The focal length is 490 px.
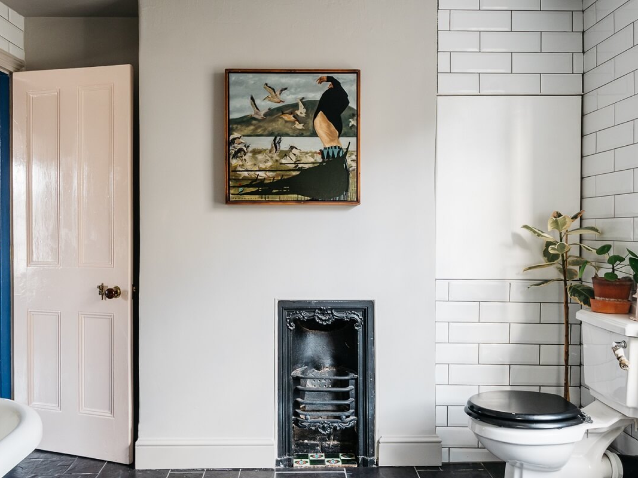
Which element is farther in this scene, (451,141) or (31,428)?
(451,141)

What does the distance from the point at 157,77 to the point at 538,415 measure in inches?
86.8

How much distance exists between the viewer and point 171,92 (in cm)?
235

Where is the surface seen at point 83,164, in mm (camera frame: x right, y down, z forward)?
(-1184, -377, 2416)

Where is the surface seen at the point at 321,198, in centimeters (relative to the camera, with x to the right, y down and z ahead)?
(1, -19, 233)

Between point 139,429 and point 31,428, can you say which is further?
point 139,429

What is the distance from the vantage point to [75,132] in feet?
7.94

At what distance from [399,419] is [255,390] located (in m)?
0.72

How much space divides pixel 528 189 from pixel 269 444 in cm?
179

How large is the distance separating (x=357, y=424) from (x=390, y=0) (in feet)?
6.84

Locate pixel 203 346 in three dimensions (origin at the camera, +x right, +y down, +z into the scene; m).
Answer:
(-0.57, 0.53, 2.37)

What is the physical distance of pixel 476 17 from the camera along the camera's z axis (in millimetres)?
2435

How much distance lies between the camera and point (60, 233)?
2442mm

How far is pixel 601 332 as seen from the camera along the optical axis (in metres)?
2.06

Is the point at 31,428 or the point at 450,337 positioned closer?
the point at 31,428

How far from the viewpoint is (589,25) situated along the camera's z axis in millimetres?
2398

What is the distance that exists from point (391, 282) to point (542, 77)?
1.27 metres

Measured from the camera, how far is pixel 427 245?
7.92 ft

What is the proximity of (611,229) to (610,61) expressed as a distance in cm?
76

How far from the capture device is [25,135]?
2.47 meters

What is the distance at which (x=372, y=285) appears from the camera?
7.89 ft
